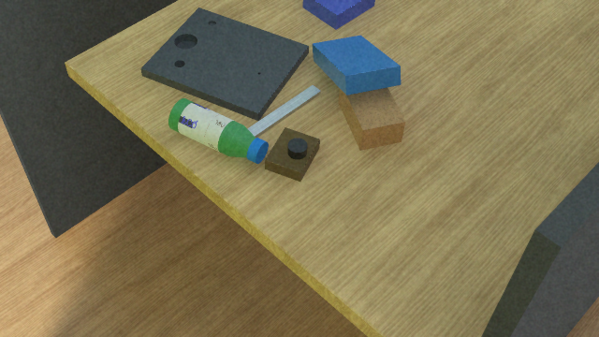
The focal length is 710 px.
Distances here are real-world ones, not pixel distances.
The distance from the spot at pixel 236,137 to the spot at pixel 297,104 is 12 cm.
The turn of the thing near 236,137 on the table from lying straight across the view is 30 degrees.
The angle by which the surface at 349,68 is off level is 24 degrees.
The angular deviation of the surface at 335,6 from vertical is 90 degrees.
